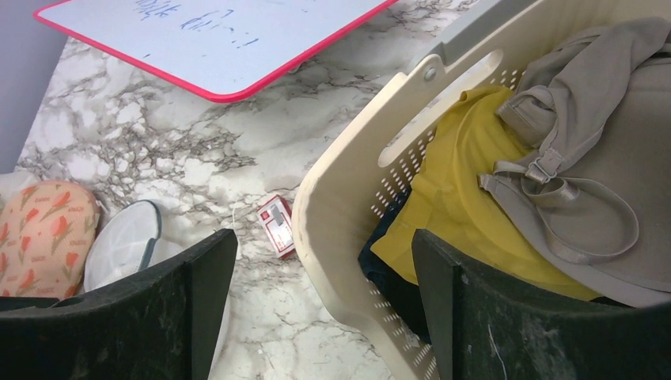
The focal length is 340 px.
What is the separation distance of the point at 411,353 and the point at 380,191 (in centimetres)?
12.0

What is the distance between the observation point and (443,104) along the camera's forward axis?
0.824 ft

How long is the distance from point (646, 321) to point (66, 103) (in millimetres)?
855

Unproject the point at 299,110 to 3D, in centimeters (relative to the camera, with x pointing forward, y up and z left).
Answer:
(46.5, 11.1, 5.2)

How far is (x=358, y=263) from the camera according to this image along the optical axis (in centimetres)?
25.9

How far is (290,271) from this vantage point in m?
0.41

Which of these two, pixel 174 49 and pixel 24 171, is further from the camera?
pixel 24 171

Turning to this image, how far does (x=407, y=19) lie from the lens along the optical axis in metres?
0.45

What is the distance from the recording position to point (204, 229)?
46.4cm

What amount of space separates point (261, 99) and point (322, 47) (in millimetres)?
197

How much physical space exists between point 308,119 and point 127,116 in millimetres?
347

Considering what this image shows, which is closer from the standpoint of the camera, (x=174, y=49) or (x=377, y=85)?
(x=174, y=49)

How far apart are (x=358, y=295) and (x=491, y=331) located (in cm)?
14.1

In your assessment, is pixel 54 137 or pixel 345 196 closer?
pixel 345 196

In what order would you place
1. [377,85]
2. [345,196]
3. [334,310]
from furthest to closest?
[377,85]
[345,196]
[334,310]

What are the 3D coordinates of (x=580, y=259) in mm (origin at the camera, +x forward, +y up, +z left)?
(192, -38, -137)

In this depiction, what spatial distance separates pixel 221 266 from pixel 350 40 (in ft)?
1.38

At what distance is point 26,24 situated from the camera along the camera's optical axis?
69.2cm

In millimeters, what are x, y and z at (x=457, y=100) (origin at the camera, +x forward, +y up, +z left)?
(252, 67, -88)

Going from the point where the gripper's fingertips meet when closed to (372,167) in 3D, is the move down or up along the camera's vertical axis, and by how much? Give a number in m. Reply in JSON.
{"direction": "up", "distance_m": 0.036}

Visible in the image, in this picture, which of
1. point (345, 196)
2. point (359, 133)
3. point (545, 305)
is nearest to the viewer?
point (545, 305)

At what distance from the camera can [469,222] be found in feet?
0.70

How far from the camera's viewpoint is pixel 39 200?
0.52 meters

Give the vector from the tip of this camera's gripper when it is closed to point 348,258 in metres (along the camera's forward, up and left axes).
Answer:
(0.093, -0.028, -0.014)

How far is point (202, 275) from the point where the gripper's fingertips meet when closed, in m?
0.05

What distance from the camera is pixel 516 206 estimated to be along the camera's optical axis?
22.4cm

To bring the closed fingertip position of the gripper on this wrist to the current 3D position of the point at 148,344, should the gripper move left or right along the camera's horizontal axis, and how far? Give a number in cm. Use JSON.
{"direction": "left", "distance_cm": 3.7}
